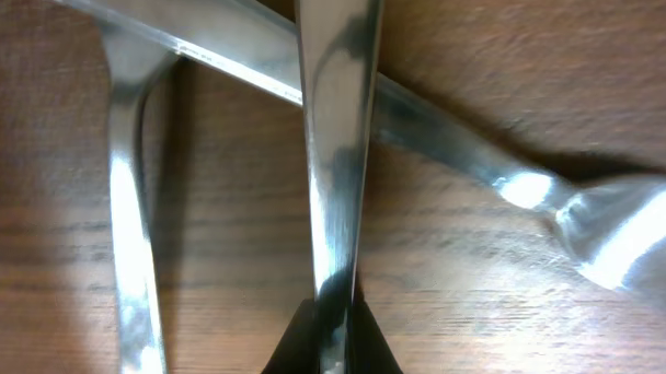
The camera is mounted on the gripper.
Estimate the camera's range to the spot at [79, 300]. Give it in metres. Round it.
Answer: About 0.11 metres from the camera.
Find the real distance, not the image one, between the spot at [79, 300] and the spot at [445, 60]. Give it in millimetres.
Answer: My estimate is 122 millimetres.
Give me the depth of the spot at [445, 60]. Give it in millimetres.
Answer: 72 millimetres.
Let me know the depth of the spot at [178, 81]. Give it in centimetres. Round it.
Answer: Depth: 8 centimetres.
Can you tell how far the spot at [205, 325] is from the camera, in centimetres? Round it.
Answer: 10 centimetres or so.
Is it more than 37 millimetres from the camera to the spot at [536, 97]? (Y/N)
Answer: Y
